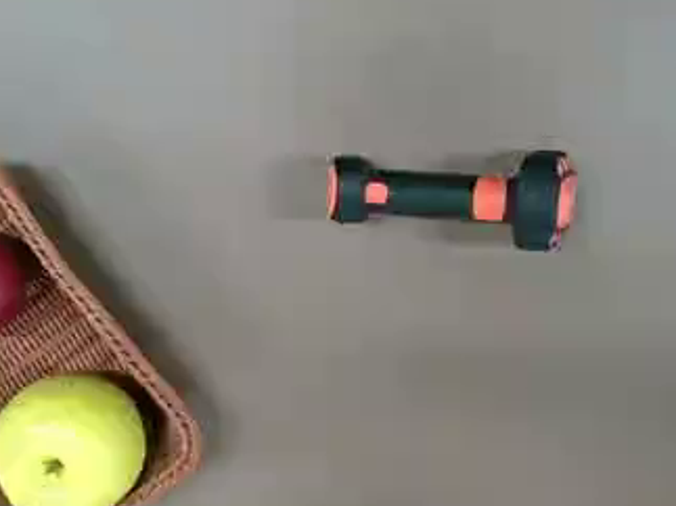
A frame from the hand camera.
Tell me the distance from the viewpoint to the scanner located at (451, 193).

I'd say 57.7 cm.

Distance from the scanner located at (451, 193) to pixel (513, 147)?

It comes to 9.7 cm.

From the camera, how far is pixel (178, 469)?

61.9 cm from the camera.

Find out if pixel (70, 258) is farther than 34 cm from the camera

Yes.

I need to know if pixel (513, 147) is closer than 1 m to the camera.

Yes.

